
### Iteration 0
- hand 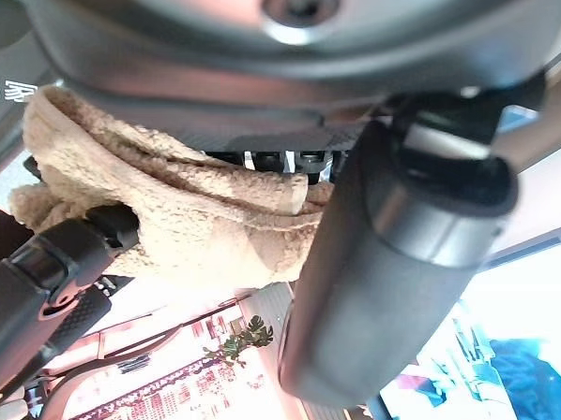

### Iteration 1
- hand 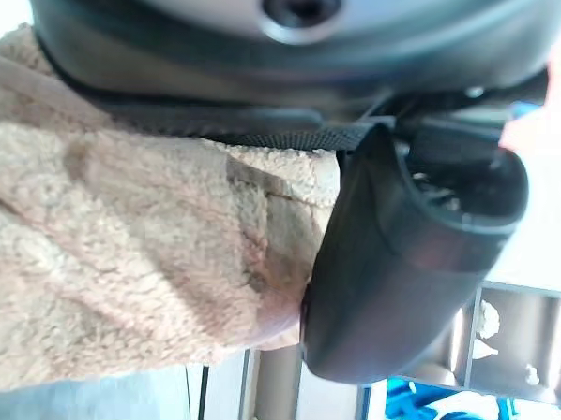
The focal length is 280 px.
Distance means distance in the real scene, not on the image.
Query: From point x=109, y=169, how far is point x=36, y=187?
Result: The vector from point x=109, y=169 to point x=36, y=187 has a length of 1.8 cm.
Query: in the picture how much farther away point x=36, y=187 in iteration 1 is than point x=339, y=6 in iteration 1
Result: The depth of point x=36, y=187 in iteration 1 exceeds that of point x=339, y=6 in iteration 1 by 3.5 cm.
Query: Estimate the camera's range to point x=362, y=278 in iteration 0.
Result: The range from the camera to point x=362, y=278 in iteration 0 is 6.4 cm.
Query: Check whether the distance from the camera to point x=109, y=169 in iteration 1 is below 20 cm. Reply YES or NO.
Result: YES
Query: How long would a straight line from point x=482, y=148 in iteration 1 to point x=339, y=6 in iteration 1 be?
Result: Measured point to point, point x=482, y=148 in iteration 1 and point x=339, y=6 in iteration 1 are 3.8 cm apart.
